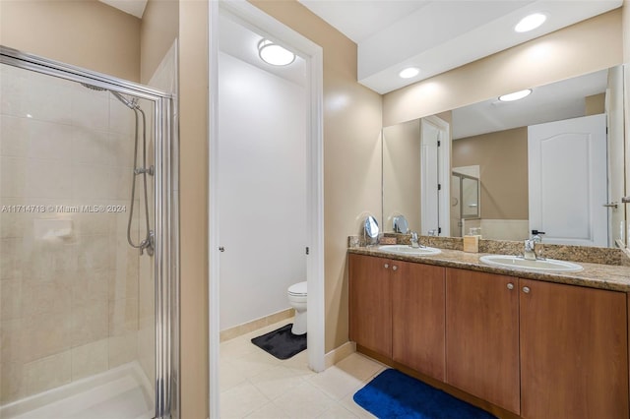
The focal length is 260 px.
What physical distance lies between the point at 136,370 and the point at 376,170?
7.66 ft

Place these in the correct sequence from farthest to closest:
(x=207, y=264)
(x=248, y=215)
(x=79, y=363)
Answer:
(x=248, y=215) > (x=79, y=363) > (x=207, y=264)

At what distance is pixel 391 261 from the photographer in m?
1.94

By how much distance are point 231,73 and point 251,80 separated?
218mm

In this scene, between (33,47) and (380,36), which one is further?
(380,36)

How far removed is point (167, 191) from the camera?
139cm

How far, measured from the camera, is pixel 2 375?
1.48 m

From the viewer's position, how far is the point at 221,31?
212cm

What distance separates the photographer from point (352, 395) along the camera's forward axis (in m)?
1.71

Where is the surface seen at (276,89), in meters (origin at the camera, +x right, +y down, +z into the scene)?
(-0.43, -1.32, 2.90)

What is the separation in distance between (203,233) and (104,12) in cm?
193

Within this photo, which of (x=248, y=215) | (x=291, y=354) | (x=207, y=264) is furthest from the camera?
(x=248, y=215)

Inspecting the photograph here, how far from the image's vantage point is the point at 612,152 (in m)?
1.52

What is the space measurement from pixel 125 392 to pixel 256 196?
5.73 feet

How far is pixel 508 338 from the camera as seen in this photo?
55.8 inches

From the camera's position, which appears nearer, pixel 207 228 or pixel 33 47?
pixel 207 228

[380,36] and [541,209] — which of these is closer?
[541,209]

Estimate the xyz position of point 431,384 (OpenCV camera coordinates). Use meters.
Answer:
(0.80, 1.19, 1.81)

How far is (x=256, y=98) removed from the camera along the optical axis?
8.84ft

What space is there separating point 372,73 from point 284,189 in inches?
57.1

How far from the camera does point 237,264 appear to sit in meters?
2.53

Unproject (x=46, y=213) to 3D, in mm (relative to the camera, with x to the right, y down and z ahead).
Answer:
(-1583, 26, 1563)

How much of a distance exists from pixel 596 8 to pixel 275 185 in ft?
8.57
